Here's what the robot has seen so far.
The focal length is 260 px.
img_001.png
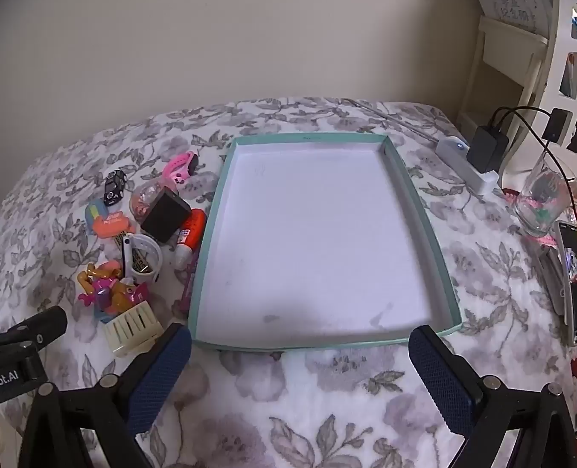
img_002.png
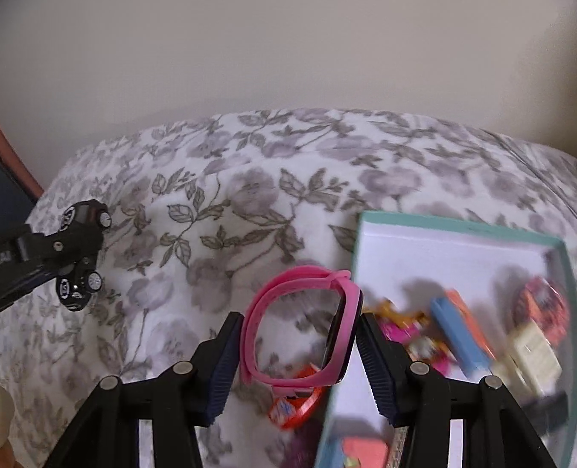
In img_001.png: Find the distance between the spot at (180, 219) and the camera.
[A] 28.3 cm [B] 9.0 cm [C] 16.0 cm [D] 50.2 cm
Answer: [A] 28.3 cm
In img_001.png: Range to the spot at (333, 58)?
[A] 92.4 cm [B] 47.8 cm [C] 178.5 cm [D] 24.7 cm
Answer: [B] 47.8 cm
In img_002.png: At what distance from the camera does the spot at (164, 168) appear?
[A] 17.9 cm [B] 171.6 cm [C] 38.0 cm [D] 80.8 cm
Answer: [C] 38.0 cm
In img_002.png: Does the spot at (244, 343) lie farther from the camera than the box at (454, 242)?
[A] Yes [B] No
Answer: [B] No
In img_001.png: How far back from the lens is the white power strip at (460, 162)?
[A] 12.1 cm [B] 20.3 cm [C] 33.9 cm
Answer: [C] 33.9 cm
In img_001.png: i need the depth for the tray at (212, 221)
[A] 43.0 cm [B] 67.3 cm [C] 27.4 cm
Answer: [C] 27.4 cm
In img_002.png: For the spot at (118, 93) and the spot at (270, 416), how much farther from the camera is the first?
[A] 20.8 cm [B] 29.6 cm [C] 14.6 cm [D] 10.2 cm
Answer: [B] 29.6 cm
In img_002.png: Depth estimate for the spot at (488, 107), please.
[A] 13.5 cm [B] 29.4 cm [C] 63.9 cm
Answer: [B] 29.4 cm
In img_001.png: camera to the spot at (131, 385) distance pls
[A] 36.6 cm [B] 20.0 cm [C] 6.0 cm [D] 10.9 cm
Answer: [C] 6.0 cm
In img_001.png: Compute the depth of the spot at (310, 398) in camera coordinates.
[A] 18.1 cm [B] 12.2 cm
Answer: [A] 18.1 cm
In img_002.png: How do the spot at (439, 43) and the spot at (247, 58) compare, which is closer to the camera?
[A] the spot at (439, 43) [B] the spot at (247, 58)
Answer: [A] the spot at (439, 43)
